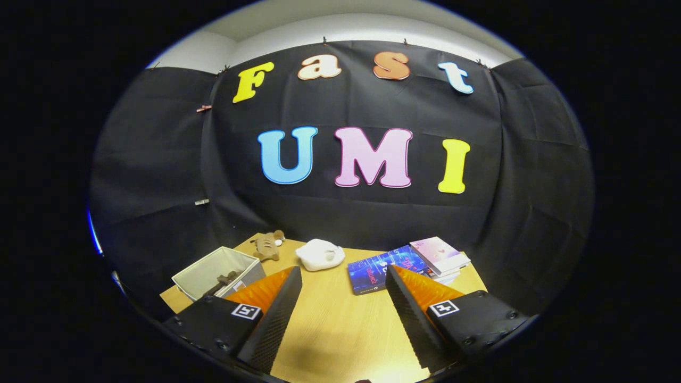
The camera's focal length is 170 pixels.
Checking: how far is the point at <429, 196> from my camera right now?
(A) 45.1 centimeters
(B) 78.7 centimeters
(B) 78.7 centimeters
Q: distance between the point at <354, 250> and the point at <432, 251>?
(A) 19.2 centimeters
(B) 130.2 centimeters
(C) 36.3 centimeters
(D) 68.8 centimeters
(C) 36.3 centimeters
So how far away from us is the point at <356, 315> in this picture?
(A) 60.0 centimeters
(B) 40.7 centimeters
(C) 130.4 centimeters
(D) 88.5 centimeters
(B) 40.7 centimeters
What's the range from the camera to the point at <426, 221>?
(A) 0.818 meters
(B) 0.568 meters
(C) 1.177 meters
(A) 0.818 meters
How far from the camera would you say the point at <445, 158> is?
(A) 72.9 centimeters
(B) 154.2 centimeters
(A) 72.9 centimeters
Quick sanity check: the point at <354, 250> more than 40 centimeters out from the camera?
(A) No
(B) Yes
(B) Yes
